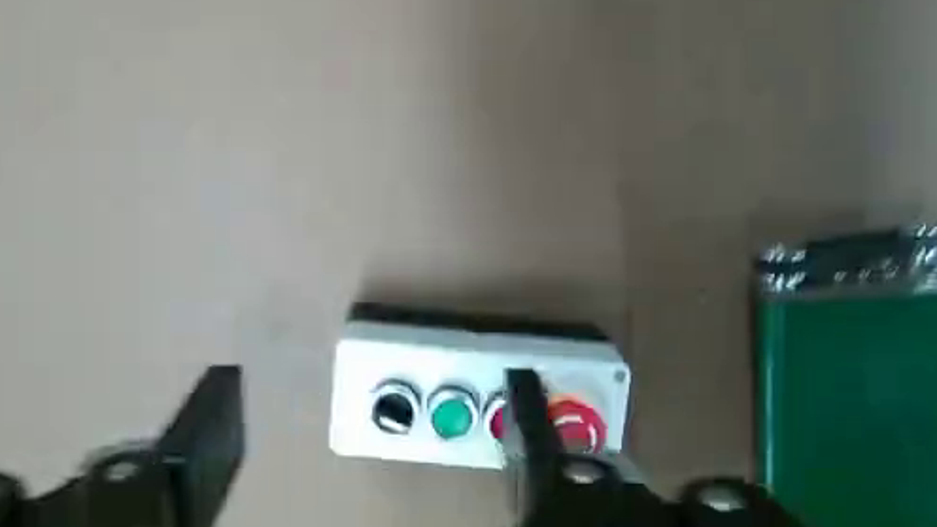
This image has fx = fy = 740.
<question>how far do I still have to push forward to be even with the control box at (478, 388)
Give it in cm.</question>
<answer>About 25.3 centimetres</answer>
<question>Relative to my gripper, is the control box at (478, 388) on the left or the right?</question>
<answer>Right</answer>
